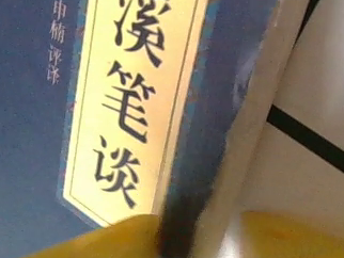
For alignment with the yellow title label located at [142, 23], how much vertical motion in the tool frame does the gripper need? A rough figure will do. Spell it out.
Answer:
up by five centimetres
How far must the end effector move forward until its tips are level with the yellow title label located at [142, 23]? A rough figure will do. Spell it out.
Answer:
one centimetre
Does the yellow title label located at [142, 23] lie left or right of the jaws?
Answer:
left
